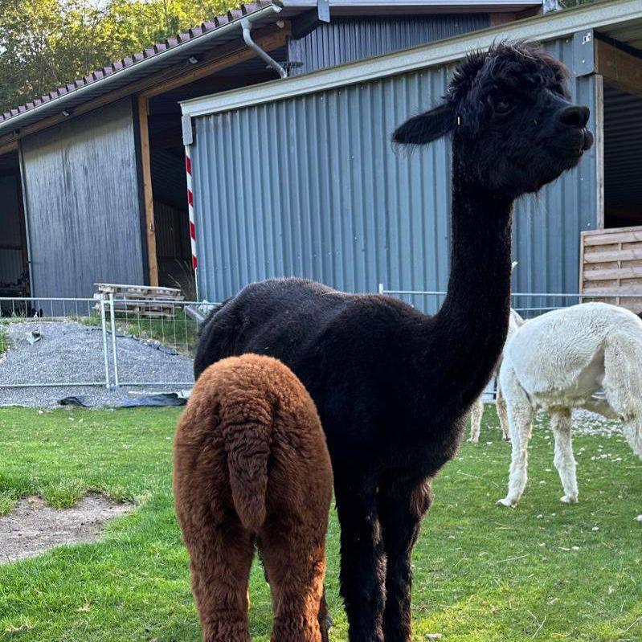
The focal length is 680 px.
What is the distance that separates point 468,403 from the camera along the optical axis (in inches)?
106

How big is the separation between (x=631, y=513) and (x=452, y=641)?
2317 millimetres

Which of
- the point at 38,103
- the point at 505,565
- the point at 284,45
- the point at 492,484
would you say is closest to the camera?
the point at 505,565

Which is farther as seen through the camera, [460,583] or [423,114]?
[460,583]

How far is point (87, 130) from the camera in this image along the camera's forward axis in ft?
52.6

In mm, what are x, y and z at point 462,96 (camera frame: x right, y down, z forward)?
(562, -891, 2711)

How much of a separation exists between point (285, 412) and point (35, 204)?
18.1 meters

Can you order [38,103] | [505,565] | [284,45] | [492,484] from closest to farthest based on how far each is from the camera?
[505,565] < [492,484] < [284,45] < [38,103]

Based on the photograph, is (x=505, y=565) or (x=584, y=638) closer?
(x=584, y=638)

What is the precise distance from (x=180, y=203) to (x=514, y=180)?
25.6m

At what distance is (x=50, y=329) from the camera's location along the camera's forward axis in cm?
1241

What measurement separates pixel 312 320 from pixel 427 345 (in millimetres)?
625

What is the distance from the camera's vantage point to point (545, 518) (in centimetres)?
482

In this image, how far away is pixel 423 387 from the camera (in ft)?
8.64

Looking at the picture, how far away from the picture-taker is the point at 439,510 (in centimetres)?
511

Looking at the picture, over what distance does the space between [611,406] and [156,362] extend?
25.6 feet

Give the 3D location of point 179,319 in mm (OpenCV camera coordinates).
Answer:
(-2715, -31, 13102)

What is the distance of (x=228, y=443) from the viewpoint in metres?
2.05

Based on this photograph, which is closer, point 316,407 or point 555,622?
point 316,407

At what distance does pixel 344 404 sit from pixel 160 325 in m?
10.6

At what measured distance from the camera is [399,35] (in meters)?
14.3

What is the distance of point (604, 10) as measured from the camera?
27.5ft

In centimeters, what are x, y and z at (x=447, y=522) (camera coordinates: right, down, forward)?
(89, 142, 482)
